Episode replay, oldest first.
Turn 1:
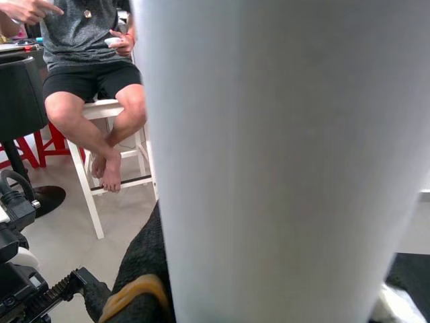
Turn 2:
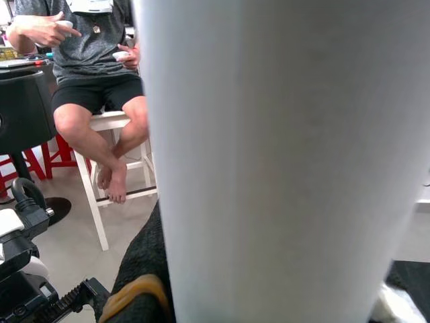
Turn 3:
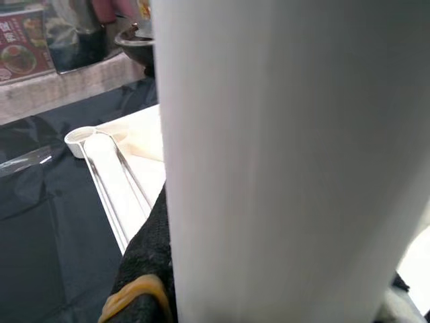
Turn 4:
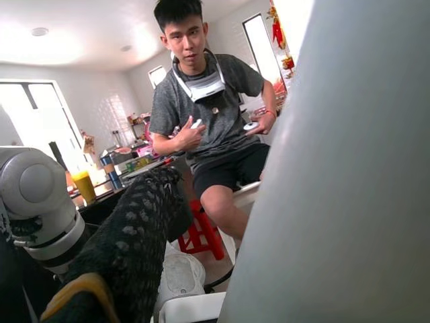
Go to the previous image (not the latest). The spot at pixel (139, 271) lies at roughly 6.6 cm from the camera.
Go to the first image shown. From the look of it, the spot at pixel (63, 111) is 93.5 cm from the camera.
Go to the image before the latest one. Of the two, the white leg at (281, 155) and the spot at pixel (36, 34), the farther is the spot at pixel (36, 34).
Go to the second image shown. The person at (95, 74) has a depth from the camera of 103.1 cm.
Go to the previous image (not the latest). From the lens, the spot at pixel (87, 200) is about 39.0 cm away.
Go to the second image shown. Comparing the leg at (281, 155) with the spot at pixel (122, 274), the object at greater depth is the spot at pixel (122, 274).
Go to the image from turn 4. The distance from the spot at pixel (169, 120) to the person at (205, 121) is 13.8 cm.
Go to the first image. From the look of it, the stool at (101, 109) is 103.7 cm from the camera.
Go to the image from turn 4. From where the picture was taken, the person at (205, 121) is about 103.8 cm away.
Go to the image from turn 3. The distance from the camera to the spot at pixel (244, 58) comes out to 3.9 cm.
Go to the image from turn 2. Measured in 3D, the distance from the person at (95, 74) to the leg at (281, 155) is 114.3 cm.
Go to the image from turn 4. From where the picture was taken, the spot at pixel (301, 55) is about 6.7 cm away.
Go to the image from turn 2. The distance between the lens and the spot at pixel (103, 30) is 99.2 cm.
